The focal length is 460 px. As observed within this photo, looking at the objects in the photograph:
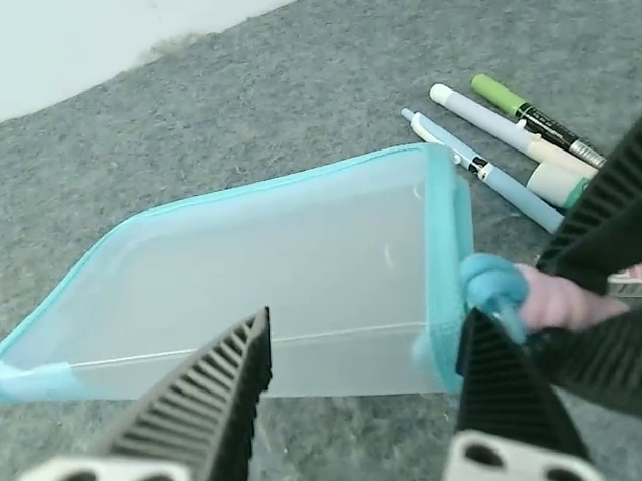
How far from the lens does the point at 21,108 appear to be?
0.376 meters

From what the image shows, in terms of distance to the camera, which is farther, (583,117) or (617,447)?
(583,117)

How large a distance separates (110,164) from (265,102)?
12.0 centimetres

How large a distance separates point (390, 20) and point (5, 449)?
0.375 m

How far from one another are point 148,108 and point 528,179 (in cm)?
27.8

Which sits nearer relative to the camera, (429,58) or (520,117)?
(520,117)

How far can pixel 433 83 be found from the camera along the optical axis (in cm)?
31.4

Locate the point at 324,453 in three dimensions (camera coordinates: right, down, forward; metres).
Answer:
(0.001, 0.091, 0.197)

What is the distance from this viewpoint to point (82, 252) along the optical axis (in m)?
0.286

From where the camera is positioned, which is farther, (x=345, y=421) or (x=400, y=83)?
(x=400, y=83)

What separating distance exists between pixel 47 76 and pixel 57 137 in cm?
5.6

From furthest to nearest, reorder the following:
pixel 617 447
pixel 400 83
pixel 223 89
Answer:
pixel 223 89 → pixel 400 83 → pixel 617 447

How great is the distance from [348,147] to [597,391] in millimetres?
221

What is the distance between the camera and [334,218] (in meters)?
0.232

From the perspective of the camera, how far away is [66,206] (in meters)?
0.312

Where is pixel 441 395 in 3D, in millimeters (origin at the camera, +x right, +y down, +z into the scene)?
(52, 67, 199)

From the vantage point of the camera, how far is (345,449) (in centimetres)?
19.6

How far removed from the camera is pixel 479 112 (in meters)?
0.278

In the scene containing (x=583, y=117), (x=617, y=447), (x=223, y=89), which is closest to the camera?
(x=617, y=447)

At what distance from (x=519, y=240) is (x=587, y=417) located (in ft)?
0.287

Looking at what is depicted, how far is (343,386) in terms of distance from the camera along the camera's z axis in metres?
0.167

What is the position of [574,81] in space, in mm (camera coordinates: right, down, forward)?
(156, -98, 284)

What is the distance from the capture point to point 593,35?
304 mm
